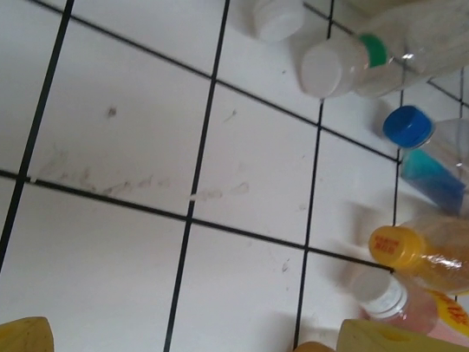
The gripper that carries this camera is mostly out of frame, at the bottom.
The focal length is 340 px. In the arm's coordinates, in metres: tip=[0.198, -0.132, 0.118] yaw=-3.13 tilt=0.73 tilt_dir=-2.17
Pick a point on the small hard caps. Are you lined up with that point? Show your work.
Small hard caps: at (408, 126)
Going straight down, the gripper lands at: (102, 291)
Gap right in the picture: about 0.227 m
Gap up in the picture: about 0.121 m
Picture right, in the arm's axes = (cos(yaw), sin(yaw)) = (cos(-3.13), sin(-3.13)) = (-1.000, -0.012)
Picture up, in the arm's axes = (-sin(yaw), cos(yaw)) = (0.012, -1.000)
Move = gap right * picture right + gap up * picture up = 0.227 * (-1.000, -0.012) + 0.121 * (0.012, -1.000) = (-0.226, -0.124) m
Target = tip + move = (0.198, -0.132) + (-0.226, -0.124) = (-0.028, -0.256) m
Length of the move = sqrt((-0.226)^2 + (-0.124)^2) = 0.258 m
Lined up (within 0.02 m)? 0.258 >= 0.02, so no
